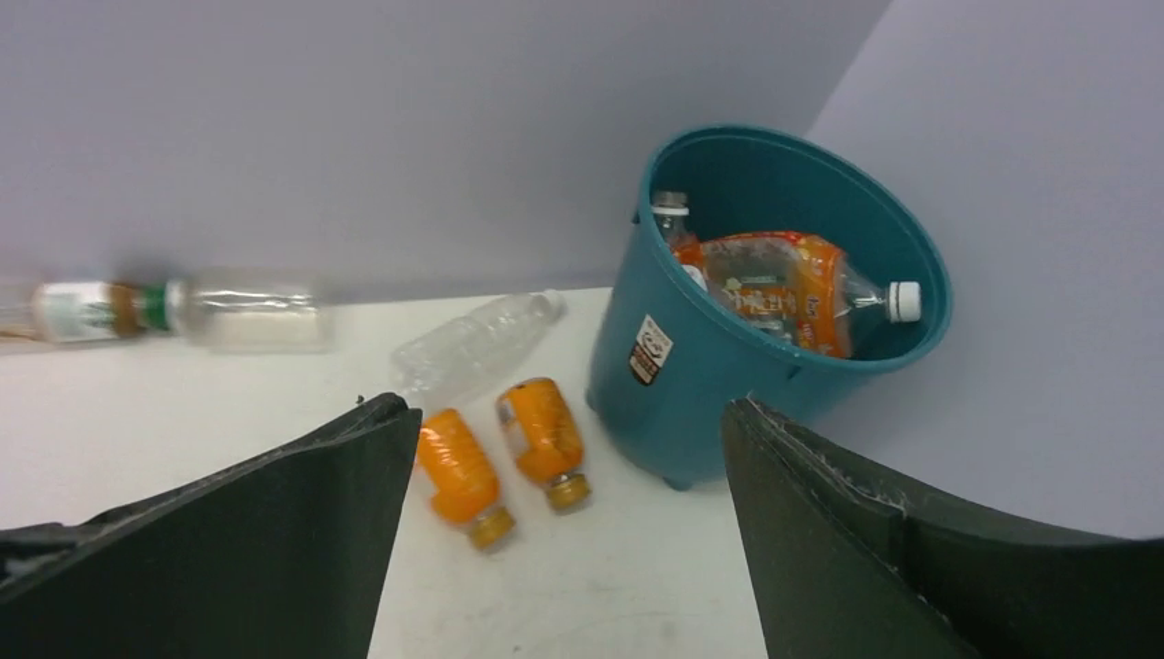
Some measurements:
- Could you tell me the width of the round teal plastic bin?
- 30.0 cm
- which one closer to camera, the orange bottle at (450,456) or the round teal plastic bin?
- The round teal plastic bin
- So how far away from us is the gold cap at (494,525) in this picture?
- 49.8 cm
